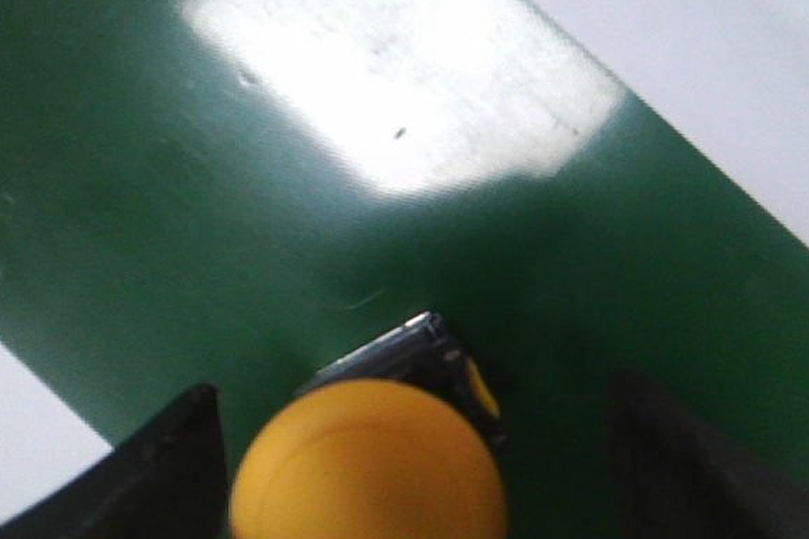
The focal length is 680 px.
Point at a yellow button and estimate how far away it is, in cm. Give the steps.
Position in the image: (368, 490)
Edge pixels: (236, 487), (500, 487)
Size in the image = 500 - 236 = 264 px
Actual size ≈ 3.8 cm
Distance = focal length × actual size / size in the image = 680 × 3.8 / 264 = 9.8 cm
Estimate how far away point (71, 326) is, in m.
0.168
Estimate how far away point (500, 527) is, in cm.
9.8
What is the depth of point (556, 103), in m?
0.162
